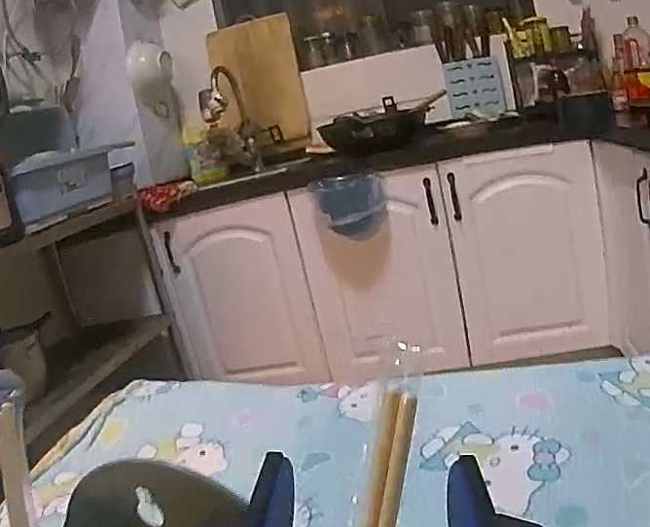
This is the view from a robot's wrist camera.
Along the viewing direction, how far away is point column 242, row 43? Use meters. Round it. 2.1 m
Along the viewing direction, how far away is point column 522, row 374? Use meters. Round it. 0.5 m
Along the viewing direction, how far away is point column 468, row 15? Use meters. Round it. 1.9 m
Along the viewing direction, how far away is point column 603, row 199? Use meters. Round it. 1.4 m
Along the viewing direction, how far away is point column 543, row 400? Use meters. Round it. 0.5 m
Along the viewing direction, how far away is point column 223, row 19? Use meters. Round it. 2.1 m
